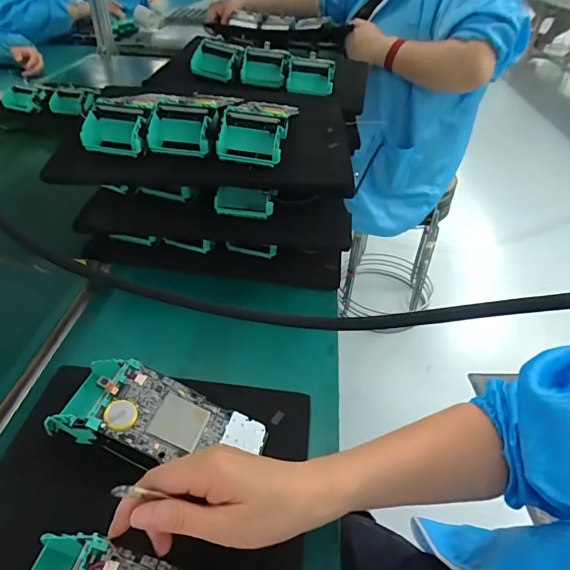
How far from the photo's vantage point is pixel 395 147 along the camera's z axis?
1.084 metres

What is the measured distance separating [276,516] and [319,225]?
0.328 m

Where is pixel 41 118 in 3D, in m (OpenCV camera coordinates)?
(-0.518, -0.354, 0.914)

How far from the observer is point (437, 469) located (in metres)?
0.317

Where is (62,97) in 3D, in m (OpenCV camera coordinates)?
(-0.482, -0.406, 0.930)

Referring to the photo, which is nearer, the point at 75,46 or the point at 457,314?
the point at 457,314

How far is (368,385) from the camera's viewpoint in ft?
4.934

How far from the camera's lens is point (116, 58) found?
1.508 metres

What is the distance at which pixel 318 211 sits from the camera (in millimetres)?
502

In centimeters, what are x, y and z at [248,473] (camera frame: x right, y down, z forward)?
(-2.3, 11.8, 26.9)

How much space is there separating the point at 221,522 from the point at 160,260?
1.263 feet

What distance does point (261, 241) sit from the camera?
0.530 metres

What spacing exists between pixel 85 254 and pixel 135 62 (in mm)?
1249

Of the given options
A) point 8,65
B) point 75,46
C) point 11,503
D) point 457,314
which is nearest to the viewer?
point 457,314

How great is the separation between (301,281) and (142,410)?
0.272 metres

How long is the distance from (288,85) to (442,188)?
70.7cm

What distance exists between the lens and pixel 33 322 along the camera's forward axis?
494 millimetres

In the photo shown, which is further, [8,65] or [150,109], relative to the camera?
[8,65]

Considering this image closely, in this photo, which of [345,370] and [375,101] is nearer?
[375,101]

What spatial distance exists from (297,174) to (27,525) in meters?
0.396

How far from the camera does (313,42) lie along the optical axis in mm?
1100

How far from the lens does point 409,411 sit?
4.904 ft

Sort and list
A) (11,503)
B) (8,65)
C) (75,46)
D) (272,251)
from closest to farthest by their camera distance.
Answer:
(11,503), (272,251), (8,65), (75,46)
